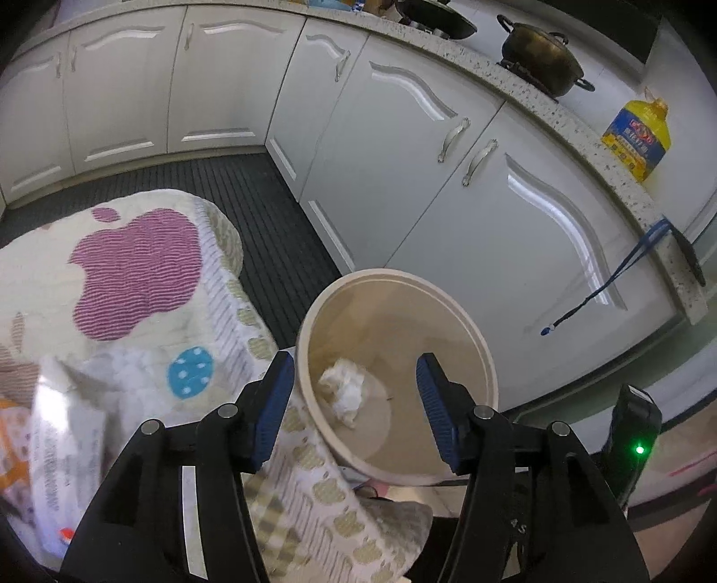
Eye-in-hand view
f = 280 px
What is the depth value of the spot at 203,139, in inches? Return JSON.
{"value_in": 36.4}

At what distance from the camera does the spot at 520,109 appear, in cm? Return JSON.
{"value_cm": 31.6}

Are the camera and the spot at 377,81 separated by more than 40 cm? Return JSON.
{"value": true}

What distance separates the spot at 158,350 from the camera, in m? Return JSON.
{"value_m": 0.143}

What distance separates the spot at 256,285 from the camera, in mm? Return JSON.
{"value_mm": 786}

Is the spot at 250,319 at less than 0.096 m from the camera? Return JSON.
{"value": false}

